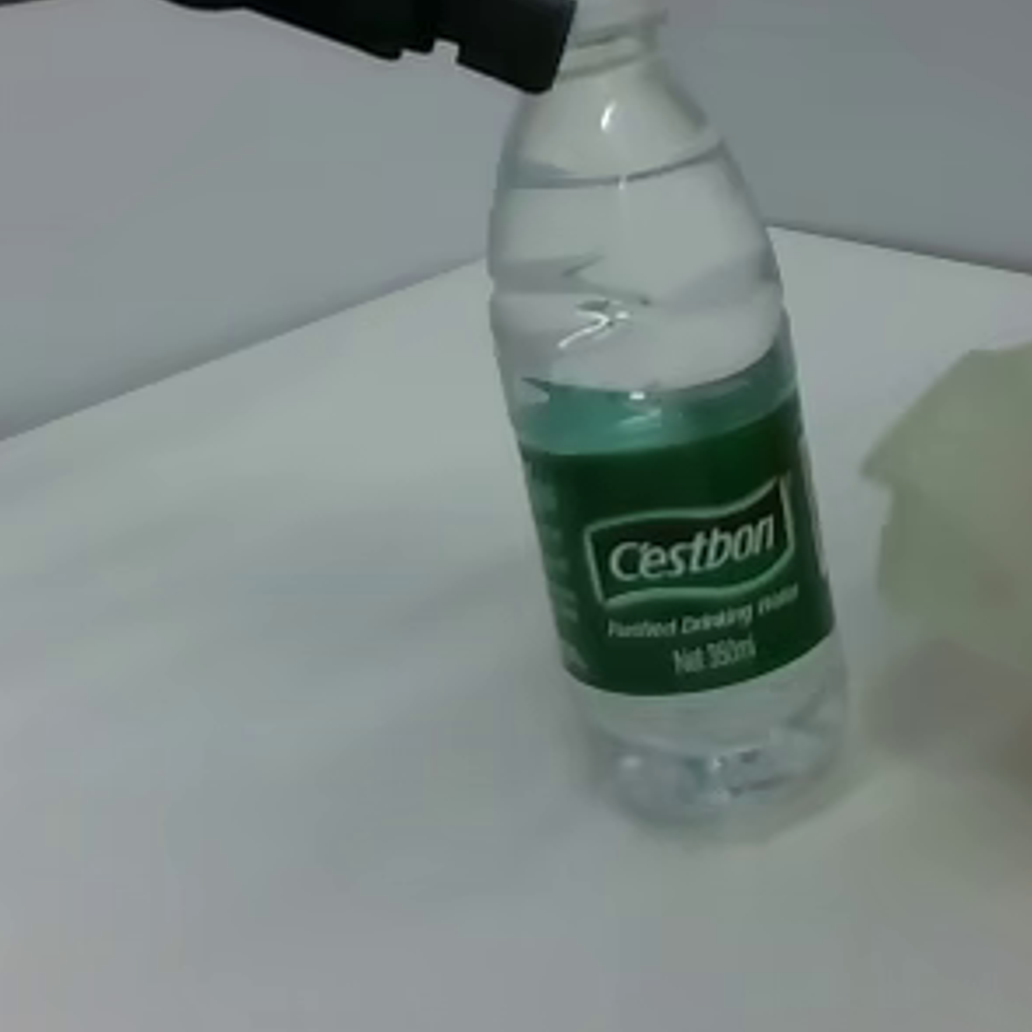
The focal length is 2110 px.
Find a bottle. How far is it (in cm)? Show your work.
Location: (638, 274)
Edge pixels: (512, 405), (790, 346)
Apparent size = √((790 - 512)² + (405 - 346)²) = 284 px
Physical size ≈ 5.9 cm
Distance from the camera = focal length · physical size / apparent size = 2110 · 5.9 / 284 = 43.8 cm
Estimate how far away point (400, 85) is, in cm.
90.7
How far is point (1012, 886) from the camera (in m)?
0.404
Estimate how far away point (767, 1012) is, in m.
0.386
